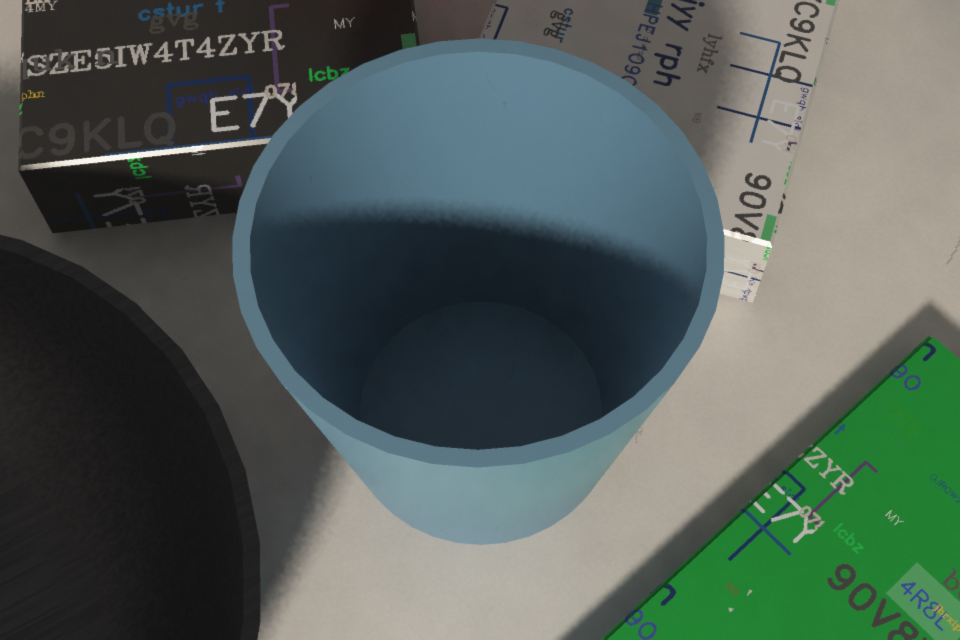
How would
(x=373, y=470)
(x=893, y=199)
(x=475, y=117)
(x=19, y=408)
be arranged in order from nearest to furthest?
(x=373, y=470) < (x=475, y=117) < (x=19, y=408) < (x=893, y=199)

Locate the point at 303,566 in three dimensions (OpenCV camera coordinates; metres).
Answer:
(-0.037, 0.052, 0.299)

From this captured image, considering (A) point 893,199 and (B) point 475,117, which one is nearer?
(B) point 475,117

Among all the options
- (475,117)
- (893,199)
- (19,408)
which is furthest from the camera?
(893,199)

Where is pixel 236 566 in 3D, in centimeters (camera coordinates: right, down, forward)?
(-4.4, 4.5, 25.9)

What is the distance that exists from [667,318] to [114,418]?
115 millimetres

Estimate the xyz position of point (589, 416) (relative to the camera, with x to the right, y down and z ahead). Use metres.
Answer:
(0.024, 0.021, 0.309)

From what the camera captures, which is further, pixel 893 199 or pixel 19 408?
pixel 893 199

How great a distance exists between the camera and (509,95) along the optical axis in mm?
269

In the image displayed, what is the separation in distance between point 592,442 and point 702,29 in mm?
137

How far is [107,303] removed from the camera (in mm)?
276

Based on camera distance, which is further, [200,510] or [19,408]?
[19,408]

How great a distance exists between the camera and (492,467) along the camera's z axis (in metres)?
0.225

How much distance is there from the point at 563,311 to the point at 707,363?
35mm

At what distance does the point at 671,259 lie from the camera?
26.2 centimetres

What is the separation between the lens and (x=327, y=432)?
9.51 inches

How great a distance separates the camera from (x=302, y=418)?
12.36 inches

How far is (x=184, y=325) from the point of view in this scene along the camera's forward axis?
0.324 m

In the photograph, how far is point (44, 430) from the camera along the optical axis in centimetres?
29.9

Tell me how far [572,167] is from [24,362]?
12.1cm

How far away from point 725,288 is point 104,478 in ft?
0.468

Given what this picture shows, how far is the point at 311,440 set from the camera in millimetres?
312

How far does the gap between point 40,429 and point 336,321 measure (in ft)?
0.222
